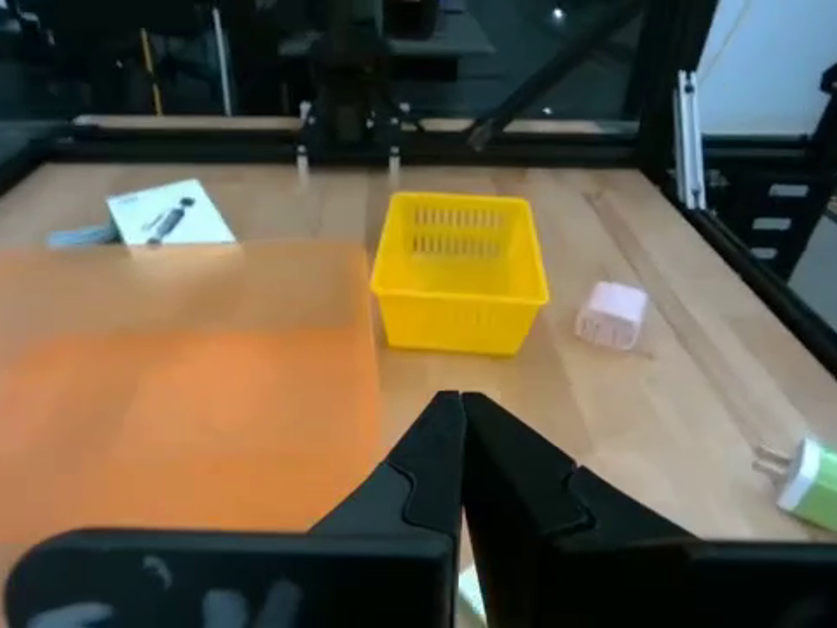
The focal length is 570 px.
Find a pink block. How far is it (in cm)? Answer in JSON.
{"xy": [611, 314], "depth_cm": 39.4}
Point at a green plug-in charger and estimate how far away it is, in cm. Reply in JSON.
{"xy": [836, 489], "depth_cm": 27.6}
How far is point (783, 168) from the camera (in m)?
0.680
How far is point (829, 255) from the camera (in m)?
2.306
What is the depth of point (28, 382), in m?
0.361
